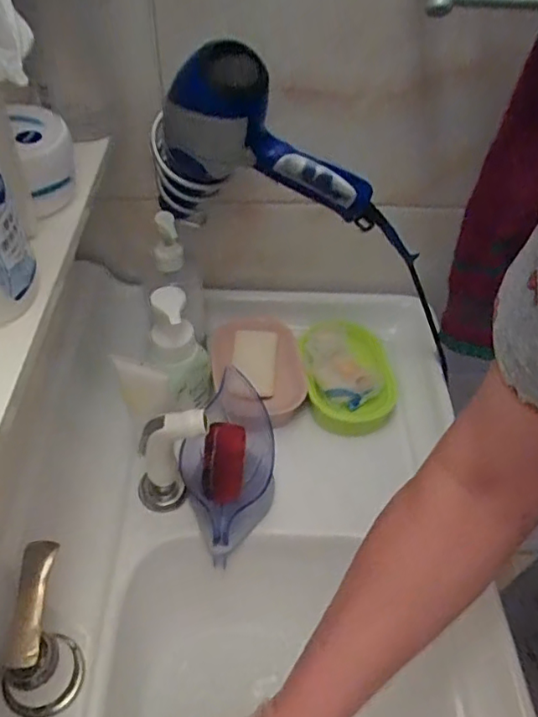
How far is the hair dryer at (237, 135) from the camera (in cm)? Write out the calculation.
Endpoints: (213, 40), (407, 263)
Physical size ≈ 28.1 cm
Size in pixels = √((407 − 213)² + (263 − 40)²) = 296 px
Focal length ≈ 570 px
Depth = focal length × physical size ÷ size in pixels = 570 × 28.1 ÷ 296 = 54.1 cm
